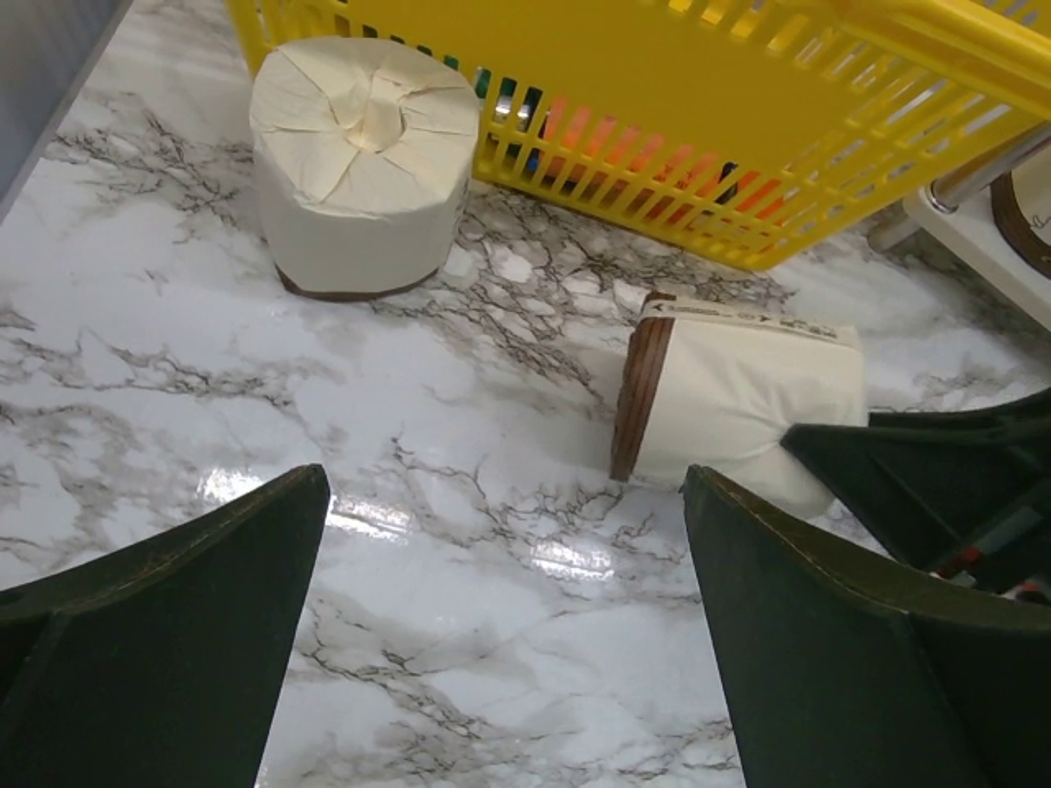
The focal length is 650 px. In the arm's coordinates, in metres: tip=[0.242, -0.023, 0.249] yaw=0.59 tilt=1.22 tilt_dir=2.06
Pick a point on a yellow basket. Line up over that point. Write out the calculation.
Yellow basket: pixel (734, 130)
Going straight down, the gripper lands at: (409, 567)
Gap right in the picture ≈ 0.148 m
Gap up in the picture ≈ 0.222 m
Picture right, in the arm's axes = (cos(yaw), sin(yaw)) = (cos(0.59), sin(0.59)) = (0.831, 0.556)
Picture up, in the arm's axes = (-sin(yaw), cos(yaw)) = (-0.556, 0.831)
Move = gap right * picture right + gap up * picture up = 0.148 * (0.831, 0.556) + 0.222 * (-0.556, 0.831) = (0.000, 0.267) m
Target = tip + move = (0.242, -0.023) + (0.000, 0.267) = (0.242, 0.244) m
Distance to move = sqrt(0.000^2 + 0.267^2) = 0.267 m
Lined up to begin with (within 0.02 m)? 0.267 >= 0.02, so no
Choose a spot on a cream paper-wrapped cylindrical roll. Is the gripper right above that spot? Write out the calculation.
Cream paper-wrapped cylindrical roll: pixel (363, 122)
Going straight down, the gripper lands at: (409, 567)
Gap right in the picture ≈ -0.046 m
Gap up in the picture ≈ 0.209 m
Picture right, in the arm's axes = (cos(yaw), sin(yaw)) = (cos(0.59), sin(0.59)) = (0.831, 0.556)
Picture up, in the arm's axes = (-sin(yaw), cos(yaw)) = (-0.556, 0.831)
Move = gap right * picture right + gap up * picture up = -0.046 * (0.831, 0.556) + 0.209 * (-0.556, 0.831) = (-0.154, 0.148) m
Target = tip + move = (0.242, -0.023) + (-0.154, 0.148) = (0.088, 0.125) m
Distance to move = sqrt((-0.154)^2 + 0.148^2) = 0.214 m
Lined up (within 0.02 m)? 0.214 >= 0.02, so no
